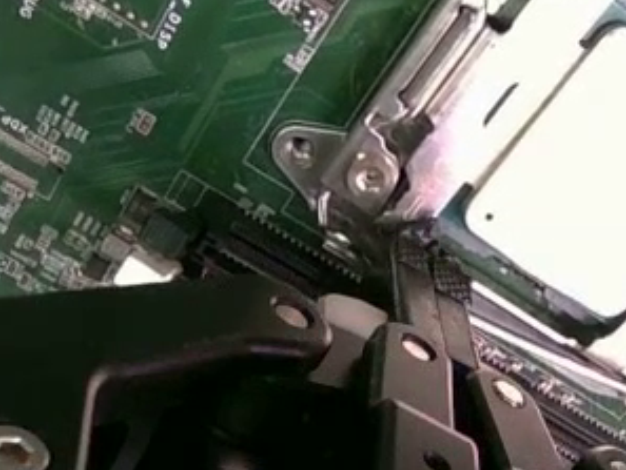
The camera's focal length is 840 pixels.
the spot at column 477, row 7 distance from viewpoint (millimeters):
134
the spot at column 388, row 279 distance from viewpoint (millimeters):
153
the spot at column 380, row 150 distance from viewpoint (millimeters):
145
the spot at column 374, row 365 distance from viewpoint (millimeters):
112
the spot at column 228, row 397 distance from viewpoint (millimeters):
107
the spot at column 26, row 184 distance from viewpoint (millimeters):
159
